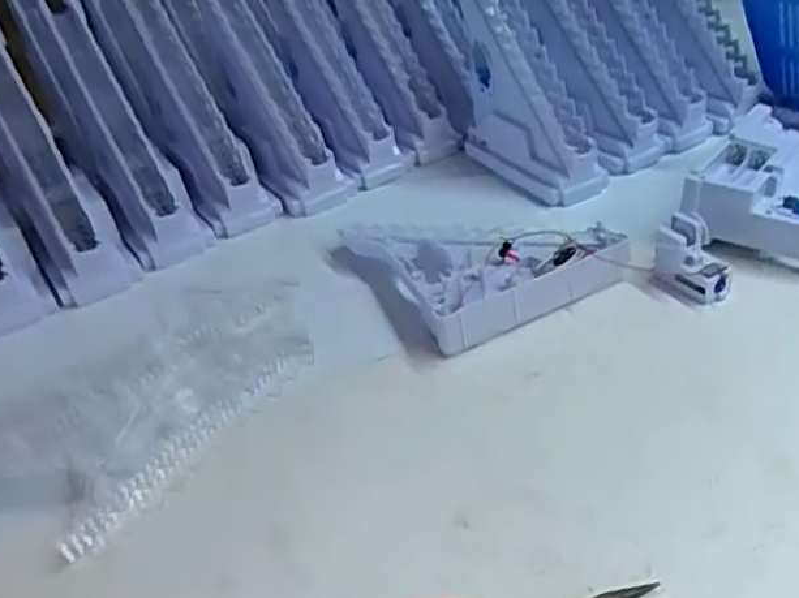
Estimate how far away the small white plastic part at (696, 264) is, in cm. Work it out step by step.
Endpoints: (692, 215), (692, 301)
Actual size ≈ 5.3 cm
Size in the image = 301 - 215 = 86 px
Focal length ≈ 840 px
Depth = focal length × actual size / size in the image = 840 × 5.3 / 86 = 51.8 cm
